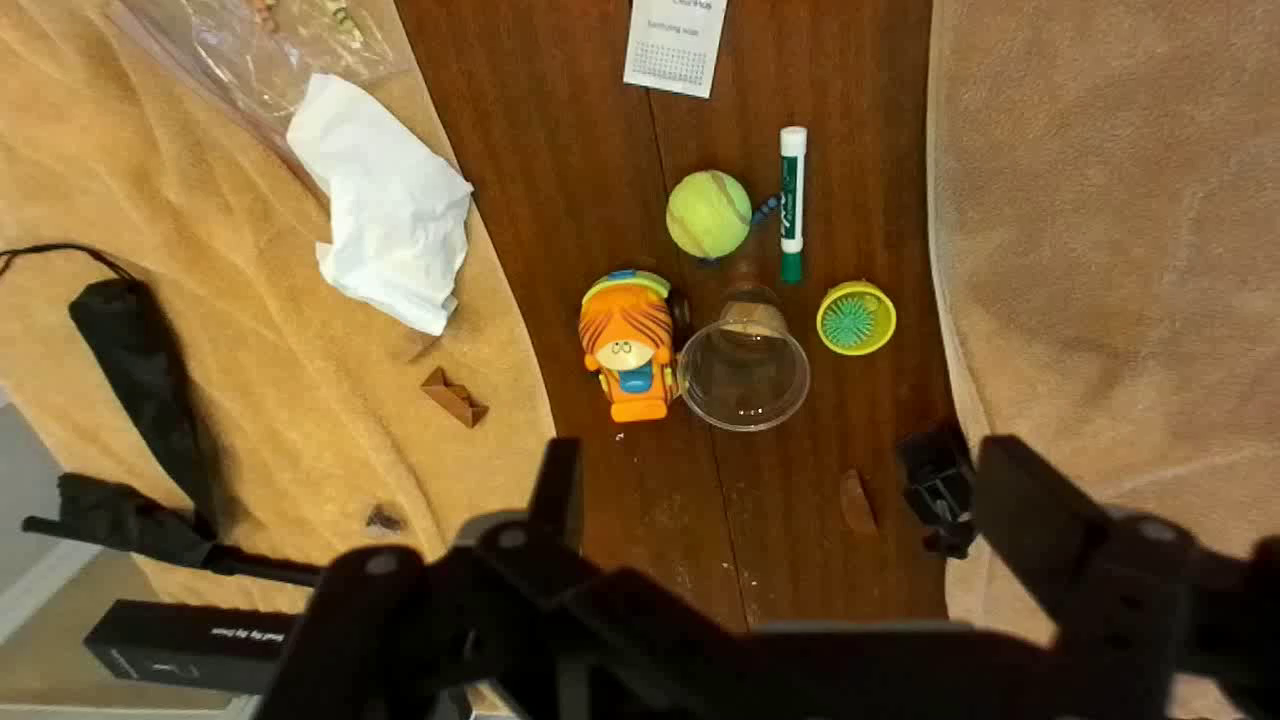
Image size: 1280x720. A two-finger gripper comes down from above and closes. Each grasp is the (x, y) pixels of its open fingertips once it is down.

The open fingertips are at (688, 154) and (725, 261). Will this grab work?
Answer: Yes

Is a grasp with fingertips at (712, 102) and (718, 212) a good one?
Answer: No

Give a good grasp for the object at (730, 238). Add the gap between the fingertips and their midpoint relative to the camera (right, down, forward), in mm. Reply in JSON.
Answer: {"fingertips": [[657, 193], [763, 224]], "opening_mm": 82, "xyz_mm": [49, -117, 544]}

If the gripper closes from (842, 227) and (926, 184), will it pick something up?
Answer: No

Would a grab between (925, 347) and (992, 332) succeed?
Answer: Yes

